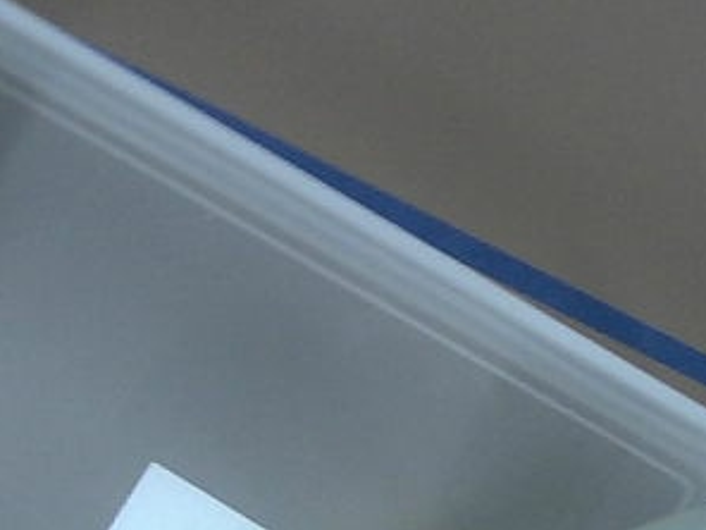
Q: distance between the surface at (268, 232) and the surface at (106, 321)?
roughly 6.0 cm
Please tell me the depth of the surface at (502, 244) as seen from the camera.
roughly 37.4 cm
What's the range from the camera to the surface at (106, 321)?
roughly 36.0 cm
